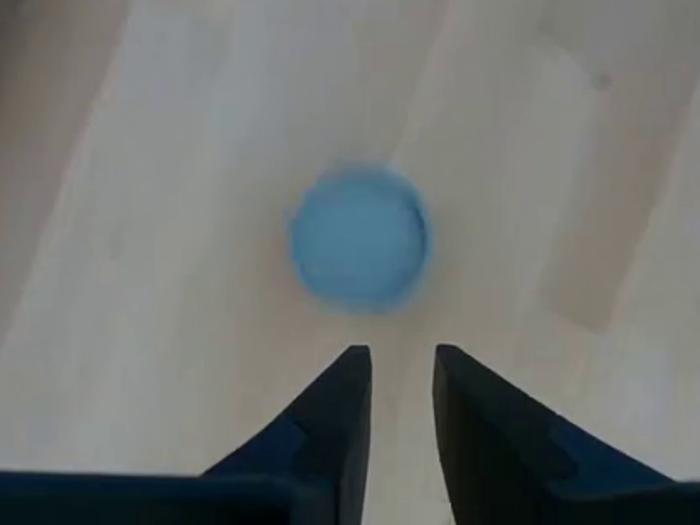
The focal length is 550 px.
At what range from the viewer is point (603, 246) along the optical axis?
0.939ft

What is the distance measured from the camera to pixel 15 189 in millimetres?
247

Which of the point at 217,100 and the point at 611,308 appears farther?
the point at 611,308

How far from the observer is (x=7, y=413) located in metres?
0.248

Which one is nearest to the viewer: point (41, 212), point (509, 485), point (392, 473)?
point (509, 485)

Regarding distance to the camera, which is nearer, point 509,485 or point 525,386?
point 509,485

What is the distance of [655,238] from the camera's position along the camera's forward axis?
29.0 cm

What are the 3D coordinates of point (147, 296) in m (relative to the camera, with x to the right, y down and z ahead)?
(-0.096, 0.016, 0.256)

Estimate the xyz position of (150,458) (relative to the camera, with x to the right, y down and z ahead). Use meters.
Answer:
(-0.095, 0.094, 0.257)

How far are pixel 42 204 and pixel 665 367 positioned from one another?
0.326 m

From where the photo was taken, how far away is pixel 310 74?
0.868 ft

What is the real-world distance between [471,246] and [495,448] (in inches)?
8.39

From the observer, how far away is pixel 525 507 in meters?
0.062

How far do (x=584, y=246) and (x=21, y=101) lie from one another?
0.283m

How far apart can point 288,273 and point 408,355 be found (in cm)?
7.3

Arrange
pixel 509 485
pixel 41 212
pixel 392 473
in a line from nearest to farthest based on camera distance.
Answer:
pixel 509 485 < pixel 41 212 < pixel 392 473

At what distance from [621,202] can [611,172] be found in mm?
17

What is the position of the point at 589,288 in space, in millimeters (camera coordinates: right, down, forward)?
(126, 14, 286)

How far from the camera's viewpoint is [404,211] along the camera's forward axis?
0.245 m

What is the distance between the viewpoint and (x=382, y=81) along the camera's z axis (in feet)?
0.884

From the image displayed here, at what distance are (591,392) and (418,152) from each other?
0.513 feet

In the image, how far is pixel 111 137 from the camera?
0.253 metres
